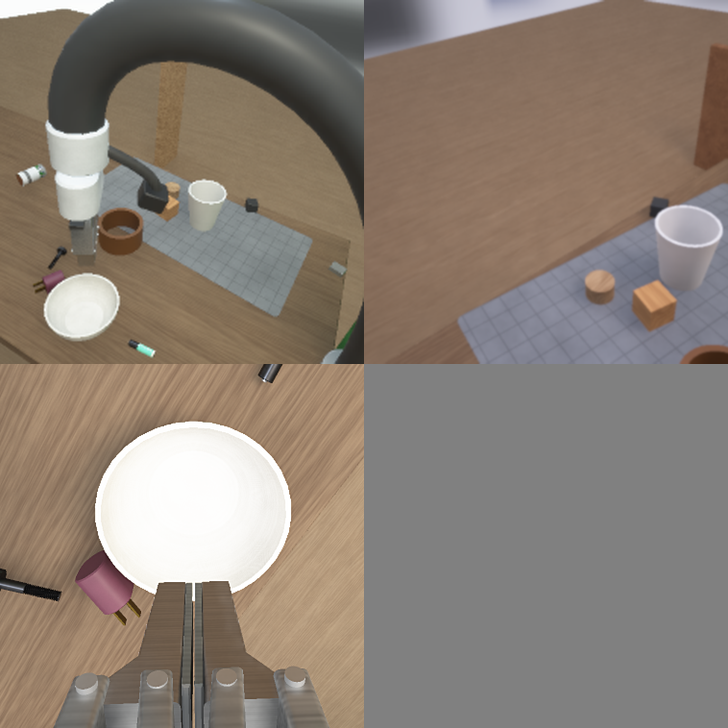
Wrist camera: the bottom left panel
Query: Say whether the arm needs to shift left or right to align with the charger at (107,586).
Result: left
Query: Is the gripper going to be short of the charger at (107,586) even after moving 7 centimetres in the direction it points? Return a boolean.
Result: true
